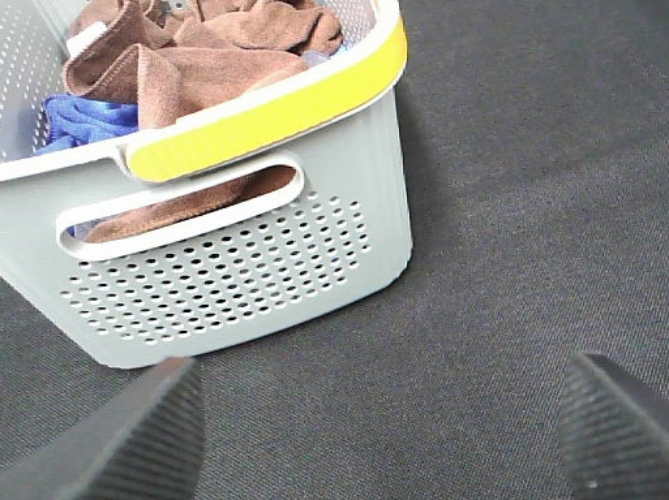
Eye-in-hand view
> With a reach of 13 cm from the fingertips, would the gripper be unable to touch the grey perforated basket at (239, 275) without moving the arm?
Yes.
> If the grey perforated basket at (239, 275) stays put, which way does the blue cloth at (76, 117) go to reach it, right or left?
Right.
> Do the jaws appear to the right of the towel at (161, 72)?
Yes.
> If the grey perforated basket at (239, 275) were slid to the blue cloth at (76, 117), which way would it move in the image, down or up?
Up.
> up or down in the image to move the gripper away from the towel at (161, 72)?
Down.
